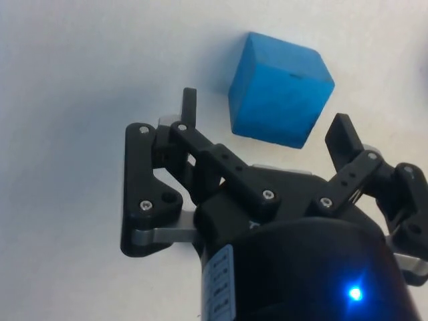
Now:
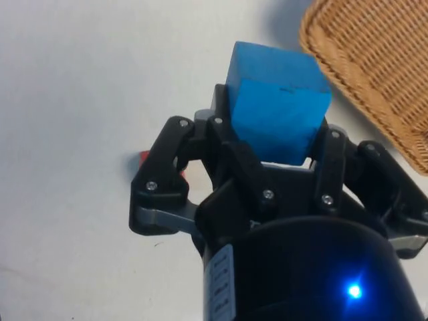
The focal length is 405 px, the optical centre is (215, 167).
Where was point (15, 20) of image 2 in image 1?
[50, 15]
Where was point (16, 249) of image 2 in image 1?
[22, 301]
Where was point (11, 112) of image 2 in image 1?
[32, 143]
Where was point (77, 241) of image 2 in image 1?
[100, 300]
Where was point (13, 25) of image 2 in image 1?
[46, 22]
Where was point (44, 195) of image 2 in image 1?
[65, 247]
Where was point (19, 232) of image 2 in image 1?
[27, 283]
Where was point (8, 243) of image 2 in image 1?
[13, 294]
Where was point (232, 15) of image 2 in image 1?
[389, 43]
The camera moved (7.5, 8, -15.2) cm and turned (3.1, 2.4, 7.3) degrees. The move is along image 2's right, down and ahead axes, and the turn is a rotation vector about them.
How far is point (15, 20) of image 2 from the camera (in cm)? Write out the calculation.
Match in image 1: (50, 15)
Lens distortion: small
Without the rotation = (50, 15) rotated by (-3.1, -2.4, -7.3) degrees = (16, 60)
Parallax in y = 60 - 20 = 40 px
Pixels from centre = 60 - 167 = -107 px
Depth = (focal length * move down - pixels from centre * move ahead) / parallax = (405 * 8 - (-107) * (-15.2)) / 40 = (3240 - 1626.4) / 40 = 1613.6 / 40 = 40.3 cm
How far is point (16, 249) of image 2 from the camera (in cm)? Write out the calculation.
Match in image 1: (22, 301)
Lens distortion: small
Without the rotation = (22, 301) rotated by (-3.1, -2.4, -7.3) degrees = (17, 355)
Parallax in y = 355 - 249 = 106 px
Pixels from centre = 355 - 167 = 188 px
Depth = (focal length * move down - pixels from centre * move ahead) / parallax = (405 * 8 - 188 * (-15.2)) / 106 = (3240 - (-2857.6)) / 106 = 6097.6 / 106 = 57.5 cm
